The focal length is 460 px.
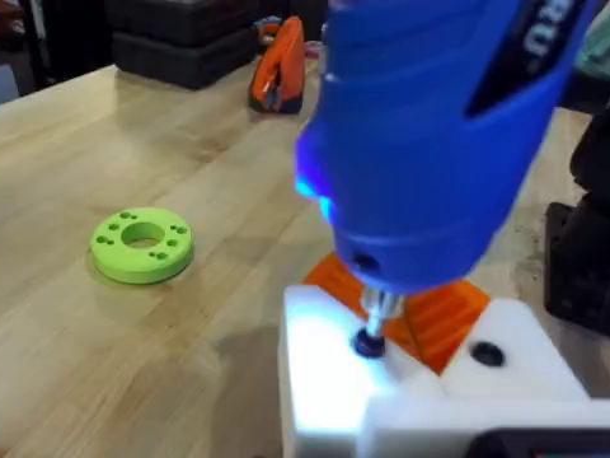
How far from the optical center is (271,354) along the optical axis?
0.35 meters

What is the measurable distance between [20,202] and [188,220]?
0.17 meters

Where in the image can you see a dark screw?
[370, 342]

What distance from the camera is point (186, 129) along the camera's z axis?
2.037 feet

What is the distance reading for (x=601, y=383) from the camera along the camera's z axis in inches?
14.84

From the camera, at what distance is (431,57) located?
3.09 inches

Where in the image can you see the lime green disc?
(141, 244)

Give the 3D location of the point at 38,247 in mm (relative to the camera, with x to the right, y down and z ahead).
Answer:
(-239, 16, 396)

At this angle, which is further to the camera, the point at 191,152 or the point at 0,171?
the point at 191,152

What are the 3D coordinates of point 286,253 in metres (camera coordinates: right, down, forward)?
(-0.018, 0.024, 0.442)

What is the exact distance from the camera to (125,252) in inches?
14.95

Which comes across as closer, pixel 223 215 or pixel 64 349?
pixel 64 349

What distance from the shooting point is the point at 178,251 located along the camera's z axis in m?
0.39

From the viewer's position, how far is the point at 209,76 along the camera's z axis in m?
0.74

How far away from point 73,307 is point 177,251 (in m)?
0.09

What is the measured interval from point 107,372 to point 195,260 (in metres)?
0.13

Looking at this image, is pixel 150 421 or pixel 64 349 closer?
pixel 150 421

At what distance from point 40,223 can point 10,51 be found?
2.79 metres

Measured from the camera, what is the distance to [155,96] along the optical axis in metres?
0.69
